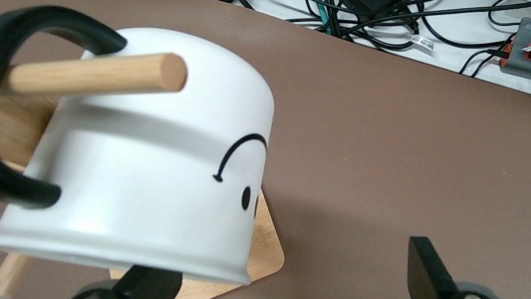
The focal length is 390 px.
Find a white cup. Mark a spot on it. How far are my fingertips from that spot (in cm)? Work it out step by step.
Where the fingertips would meet: pixel (294, 257), depth ≈ 16.4 cm
White cup: pixel (157, 172), depth ≈ 12.5 cm
Forward = object depth − fingertip depth = 12.5 − 16.4 = -3.9 cm
Right of the fingertips ≈ -4.2 cm
Down from the fingertips ≈ -4.2 cm
Distance = √(forward² + right² + down²) = √((-3.9)² + (-4.2)² + (-4.2)²) = 7.1 cm
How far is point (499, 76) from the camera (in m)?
0.489
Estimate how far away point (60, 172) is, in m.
0.121
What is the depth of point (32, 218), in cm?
11.5
